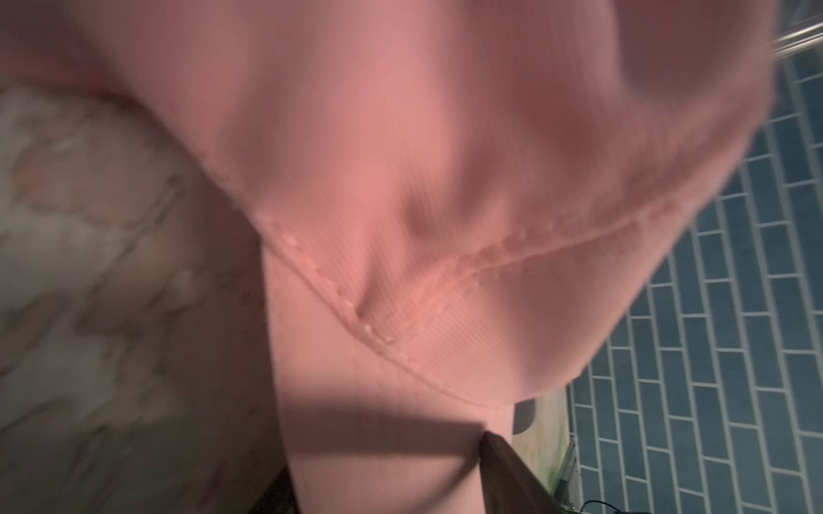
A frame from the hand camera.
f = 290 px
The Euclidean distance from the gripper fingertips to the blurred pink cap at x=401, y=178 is 0.079 m.
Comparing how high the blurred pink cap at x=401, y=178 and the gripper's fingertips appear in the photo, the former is higher.
